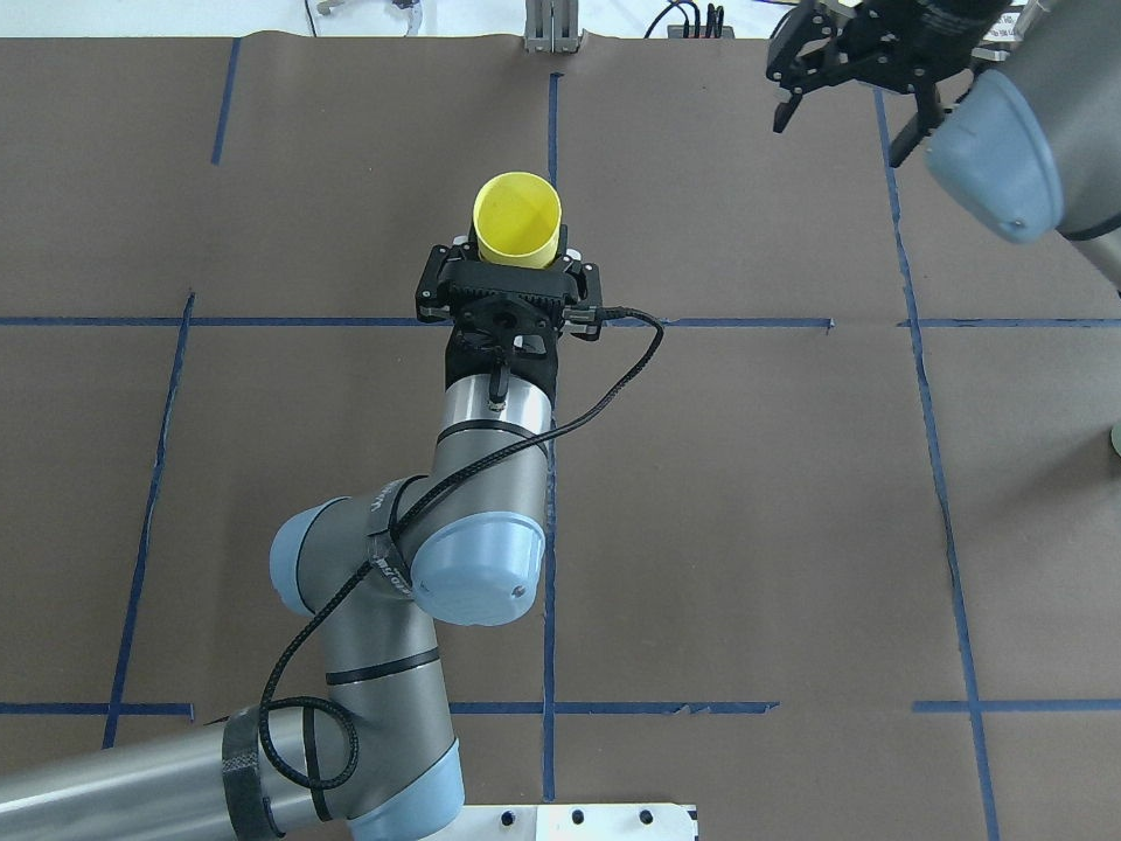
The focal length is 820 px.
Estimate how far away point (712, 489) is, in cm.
83.1
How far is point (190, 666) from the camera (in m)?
0.764
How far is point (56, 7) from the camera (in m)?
1.198
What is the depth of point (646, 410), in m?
0.863
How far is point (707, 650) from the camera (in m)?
0.777
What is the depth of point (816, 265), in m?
0.928
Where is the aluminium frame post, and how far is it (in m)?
(551, 26), 0.990 m
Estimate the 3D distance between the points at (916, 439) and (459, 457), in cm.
55.1
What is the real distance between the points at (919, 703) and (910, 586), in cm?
10.8
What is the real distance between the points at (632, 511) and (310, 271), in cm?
45.1
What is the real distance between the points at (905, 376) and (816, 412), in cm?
10.8
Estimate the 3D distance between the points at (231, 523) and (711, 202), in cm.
63.4
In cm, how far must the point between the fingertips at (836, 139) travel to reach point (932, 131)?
6.6
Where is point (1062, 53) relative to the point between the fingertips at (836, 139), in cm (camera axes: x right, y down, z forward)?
2.2, 4.4, -24.1
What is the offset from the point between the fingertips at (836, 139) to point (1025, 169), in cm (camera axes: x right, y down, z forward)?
1.1, 9.3, -23.0
